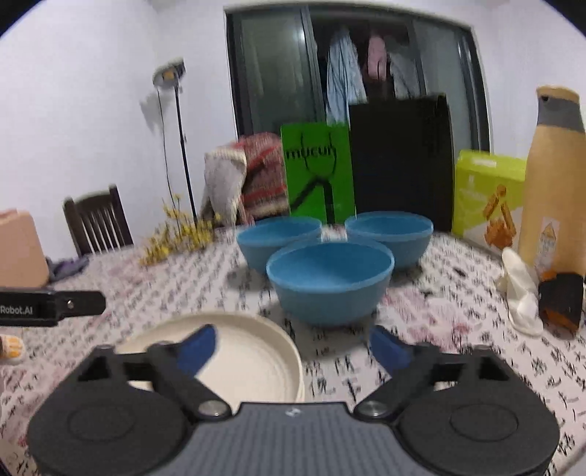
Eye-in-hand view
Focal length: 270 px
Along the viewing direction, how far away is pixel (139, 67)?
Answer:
136.5 centimetres.
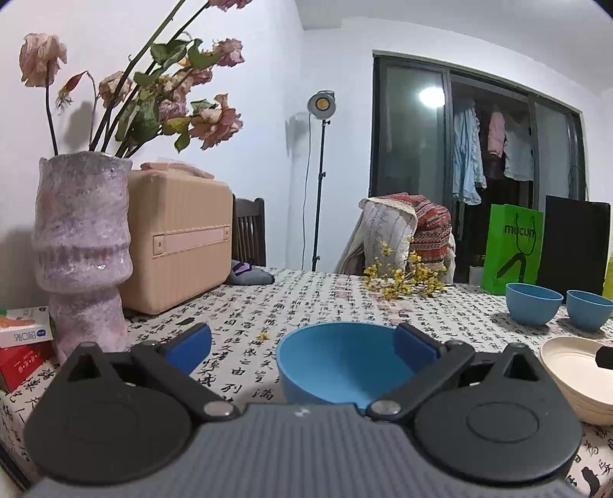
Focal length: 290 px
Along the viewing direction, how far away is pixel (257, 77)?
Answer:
123.0 centimetres.
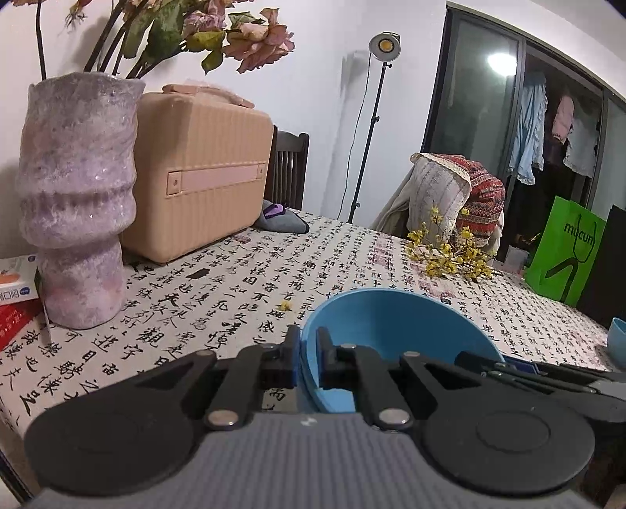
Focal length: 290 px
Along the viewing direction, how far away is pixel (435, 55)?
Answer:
161.4 centimetres.
